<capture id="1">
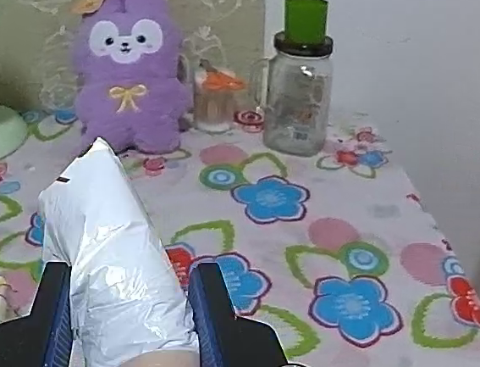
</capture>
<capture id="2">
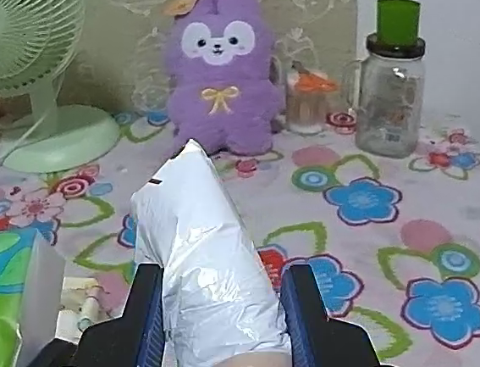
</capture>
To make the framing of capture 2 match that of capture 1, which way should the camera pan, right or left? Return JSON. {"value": "right"}
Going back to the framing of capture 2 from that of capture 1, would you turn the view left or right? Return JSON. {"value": "left"}
